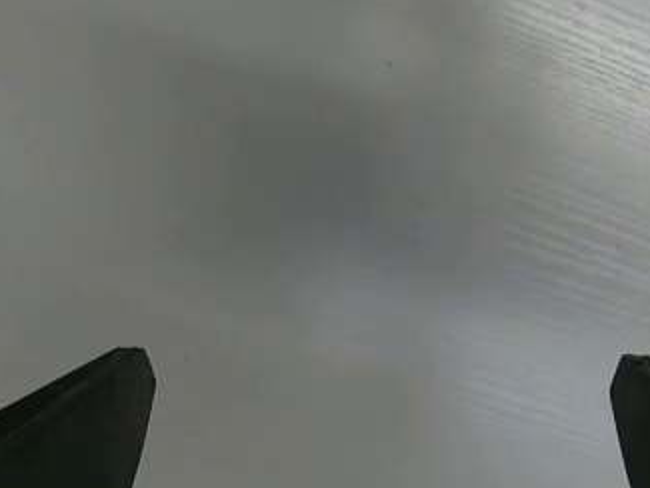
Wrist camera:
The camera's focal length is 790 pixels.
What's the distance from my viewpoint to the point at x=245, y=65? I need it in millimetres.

Maybe 295 millimetres.

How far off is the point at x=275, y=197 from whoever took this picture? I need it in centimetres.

Looks like 30.8 centimetres.

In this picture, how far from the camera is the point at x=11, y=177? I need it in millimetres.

322 millimetres, roughly.

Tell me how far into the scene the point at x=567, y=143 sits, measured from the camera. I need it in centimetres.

The point at x=567, y=143 sits about 28.4 centimetres away.

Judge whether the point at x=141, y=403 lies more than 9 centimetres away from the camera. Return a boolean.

true

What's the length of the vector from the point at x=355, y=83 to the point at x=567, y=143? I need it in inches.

3.2 inches

